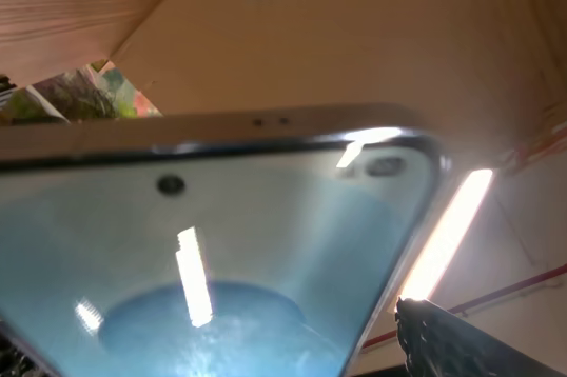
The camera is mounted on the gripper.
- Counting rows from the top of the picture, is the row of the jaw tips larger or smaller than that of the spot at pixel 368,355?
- smaller
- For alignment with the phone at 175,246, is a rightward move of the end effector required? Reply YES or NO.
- NO
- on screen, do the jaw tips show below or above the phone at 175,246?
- below
